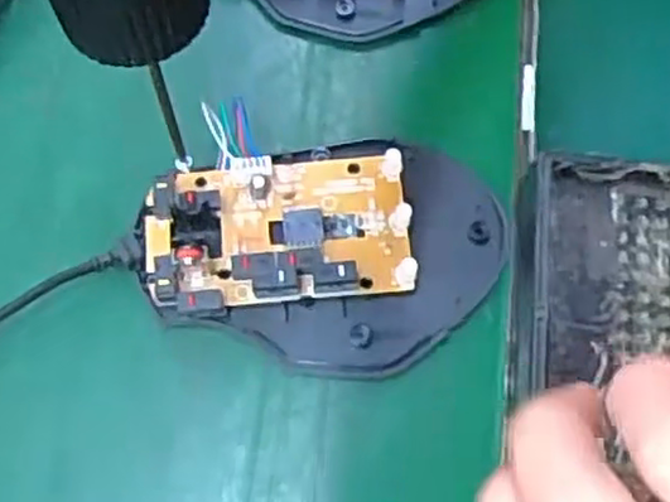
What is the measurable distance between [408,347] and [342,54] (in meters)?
0.11

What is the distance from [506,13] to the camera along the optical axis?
30.3cm

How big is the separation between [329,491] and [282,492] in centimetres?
1.4

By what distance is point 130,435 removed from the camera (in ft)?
0.83

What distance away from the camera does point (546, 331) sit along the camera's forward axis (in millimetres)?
250

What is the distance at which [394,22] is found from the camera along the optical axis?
298 mm

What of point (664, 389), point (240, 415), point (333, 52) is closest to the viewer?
point (664, 389)

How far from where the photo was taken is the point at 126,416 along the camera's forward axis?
0.25m

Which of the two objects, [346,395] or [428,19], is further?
[428,19]

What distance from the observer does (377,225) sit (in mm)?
264

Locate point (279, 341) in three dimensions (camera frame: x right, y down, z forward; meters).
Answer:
(-0.017, 0.027, 0.260)

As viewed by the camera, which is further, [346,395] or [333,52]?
[333,52]

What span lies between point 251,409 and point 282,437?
12 mm

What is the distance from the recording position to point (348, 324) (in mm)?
260

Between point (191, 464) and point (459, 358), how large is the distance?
86 mm

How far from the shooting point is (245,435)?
0.25 metres

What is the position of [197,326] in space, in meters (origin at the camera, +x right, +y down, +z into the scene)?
(-0.042, 0.023, 0.262)

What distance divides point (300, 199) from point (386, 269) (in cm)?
3.4

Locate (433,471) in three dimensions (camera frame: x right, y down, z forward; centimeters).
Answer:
(2.9, 6.5, 25.8)

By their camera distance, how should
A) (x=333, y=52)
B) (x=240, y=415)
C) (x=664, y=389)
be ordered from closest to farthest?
(x=664, y=389) < (x=240, y=415) < (x=333, y=52)

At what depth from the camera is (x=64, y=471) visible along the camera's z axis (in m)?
0.25

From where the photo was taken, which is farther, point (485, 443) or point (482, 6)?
point (482, 6)

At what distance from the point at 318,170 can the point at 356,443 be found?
0.276 feet
